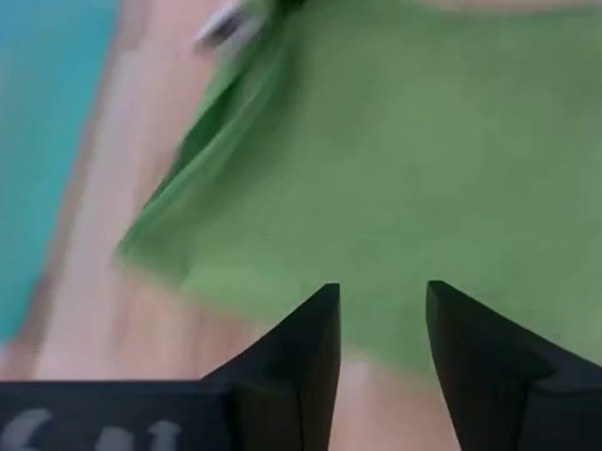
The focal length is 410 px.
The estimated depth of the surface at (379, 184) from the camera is 18.0 cm.
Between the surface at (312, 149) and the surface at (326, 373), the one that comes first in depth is the surface at (326, 373).
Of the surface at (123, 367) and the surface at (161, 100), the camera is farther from the surface at (161, 100).
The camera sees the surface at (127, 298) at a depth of 22.1 cm.
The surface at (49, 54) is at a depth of 30.5 cm.
